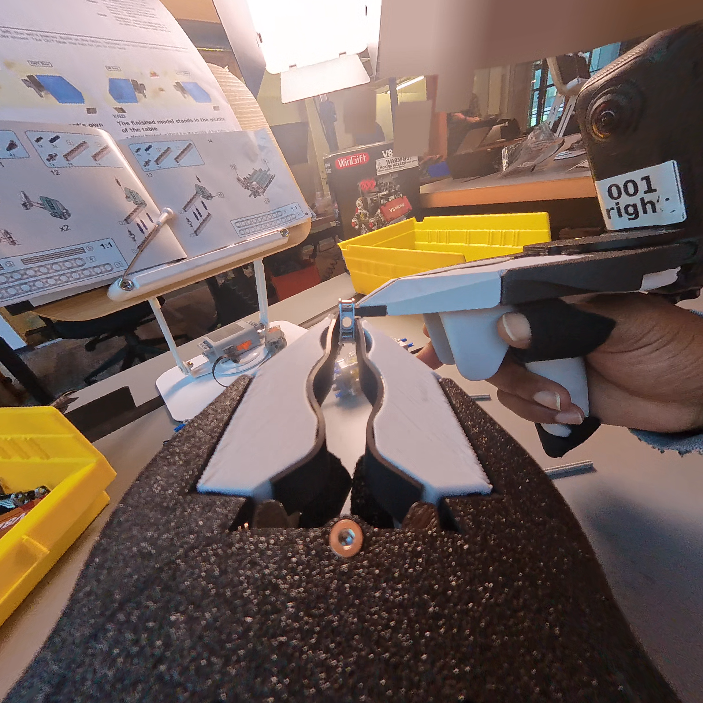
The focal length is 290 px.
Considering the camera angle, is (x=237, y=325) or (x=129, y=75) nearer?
(x=129, y=75)

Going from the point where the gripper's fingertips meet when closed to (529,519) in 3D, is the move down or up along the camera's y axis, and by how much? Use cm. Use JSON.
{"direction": "down", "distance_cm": 4.8}

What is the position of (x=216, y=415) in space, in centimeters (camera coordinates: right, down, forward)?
(-3.7, 1.8, 8.2)

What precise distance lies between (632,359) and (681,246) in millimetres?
51

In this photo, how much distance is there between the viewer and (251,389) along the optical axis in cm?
9.1

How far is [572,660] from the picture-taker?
0.130 ft

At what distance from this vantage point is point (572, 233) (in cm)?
54.4

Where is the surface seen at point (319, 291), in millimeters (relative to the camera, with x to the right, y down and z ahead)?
(-73, -135, 667)

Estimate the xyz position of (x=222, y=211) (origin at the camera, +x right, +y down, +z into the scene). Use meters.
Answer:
(-0.152, -0.166, 0.349)

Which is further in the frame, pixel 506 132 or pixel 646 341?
pixel 506 132

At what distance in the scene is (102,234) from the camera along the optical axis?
0.266 metres

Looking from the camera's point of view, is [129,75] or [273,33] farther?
[273,33]

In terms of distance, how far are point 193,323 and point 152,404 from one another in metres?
2.569

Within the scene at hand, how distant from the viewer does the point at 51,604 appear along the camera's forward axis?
0.670 feet

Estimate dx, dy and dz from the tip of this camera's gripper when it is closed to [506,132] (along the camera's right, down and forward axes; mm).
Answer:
(511, -709, 822)

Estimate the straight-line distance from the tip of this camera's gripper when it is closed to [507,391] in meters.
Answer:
0.112

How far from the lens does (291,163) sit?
3.555ft

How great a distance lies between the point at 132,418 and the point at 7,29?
39.0 centimetres

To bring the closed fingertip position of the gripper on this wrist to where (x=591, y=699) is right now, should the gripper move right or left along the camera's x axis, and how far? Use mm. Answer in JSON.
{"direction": "right", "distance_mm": 30}

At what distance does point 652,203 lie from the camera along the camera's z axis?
0.494 feet

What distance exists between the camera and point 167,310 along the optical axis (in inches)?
123.00

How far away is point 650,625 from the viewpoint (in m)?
0.145

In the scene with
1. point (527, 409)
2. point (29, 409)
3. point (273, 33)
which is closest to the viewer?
point (527, 409)

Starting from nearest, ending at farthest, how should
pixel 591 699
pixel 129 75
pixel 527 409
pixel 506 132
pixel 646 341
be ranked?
pixel 591 699
pixel 646 341
pixel 527 409
pixel 129 75
pixel 506 132

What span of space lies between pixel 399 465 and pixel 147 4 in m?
0.581

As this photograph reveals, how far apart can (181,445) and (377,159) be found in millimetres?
686

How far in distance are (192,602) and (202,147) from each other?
0.436 metres
